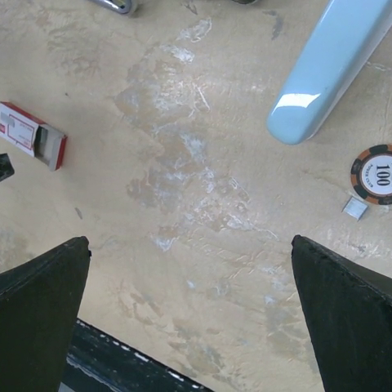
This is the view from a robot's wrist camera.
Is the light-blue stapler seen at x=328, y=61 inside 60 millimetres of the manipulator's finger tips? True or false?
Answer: false
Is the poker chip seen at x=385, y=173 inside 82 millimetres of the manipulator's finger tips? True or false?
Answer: false
